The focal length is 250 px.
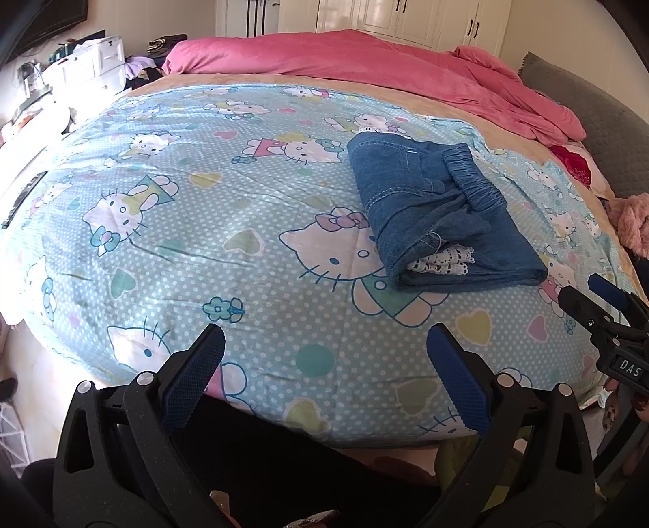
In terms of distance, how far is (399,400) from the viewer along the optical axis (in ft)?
0.443

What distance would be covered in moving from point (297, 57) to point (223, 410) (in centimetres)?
80.6

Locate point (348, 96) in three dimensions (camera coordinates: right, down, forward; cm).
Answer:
(5.2, -34.4, 44.6)

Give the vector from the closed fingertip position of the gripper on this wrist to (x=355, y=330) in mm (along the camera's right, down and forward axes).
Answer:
(20, 10, 22)

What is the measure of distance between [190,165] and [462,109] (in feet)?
2.751

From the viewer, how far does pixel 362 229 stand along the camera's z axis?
206mm

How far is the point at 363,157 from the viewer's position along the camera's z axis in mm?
218

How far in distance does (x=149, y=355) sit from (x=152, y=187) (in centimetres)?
17.3

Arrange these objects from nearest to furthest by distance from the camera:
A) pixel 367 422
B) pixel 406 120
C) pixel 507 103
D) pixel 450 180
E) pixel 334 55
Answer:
pixel 367 422 → pixel 450 180 → pixel 406 120 → pixel 334 55 → pixel 507 103

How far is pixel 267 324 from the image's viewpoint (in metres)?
0.149

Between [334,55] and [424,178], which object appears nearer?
[424,178]

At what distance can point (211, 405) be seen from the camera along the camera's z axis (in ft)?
0.403

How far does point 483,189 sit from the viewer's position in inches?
6.90

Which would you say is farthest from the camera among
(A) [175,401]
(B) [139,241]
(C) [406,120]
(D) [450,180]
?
(C) [406,120]

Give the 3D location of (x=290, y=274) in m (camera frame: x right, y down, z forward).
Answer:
(-0.023, 0.011, 0.170)

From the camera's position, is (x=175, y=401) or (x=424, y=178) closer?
(x=175, y=401)

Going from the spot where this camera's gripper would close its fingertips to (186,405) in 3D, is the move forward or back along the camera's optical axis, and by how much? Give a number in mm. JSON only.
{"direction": "back", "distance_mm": 62}

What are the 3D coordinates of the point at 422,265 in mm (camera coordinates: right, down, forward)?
(70, 5, 168)

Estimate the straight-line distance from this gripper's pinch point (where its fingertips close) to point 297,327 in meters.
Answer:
0.027

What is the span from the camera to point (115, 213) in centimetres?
18.4

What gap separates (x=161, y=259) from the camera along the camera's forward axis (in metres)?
0.164

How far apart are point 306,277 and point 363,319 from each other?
0.047m

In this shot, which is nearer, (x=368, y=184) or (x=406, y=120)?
(x=368, y=184)

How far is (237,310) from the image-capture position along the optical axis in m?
0.152

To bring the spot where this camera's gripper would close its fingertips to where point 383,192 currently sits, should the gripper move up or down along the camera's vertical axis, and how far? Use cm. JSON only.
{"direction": "up", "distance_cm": 8.5}

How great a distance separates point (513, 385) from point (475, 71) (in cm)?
124.6

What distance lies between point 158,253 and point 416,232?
18.9cm
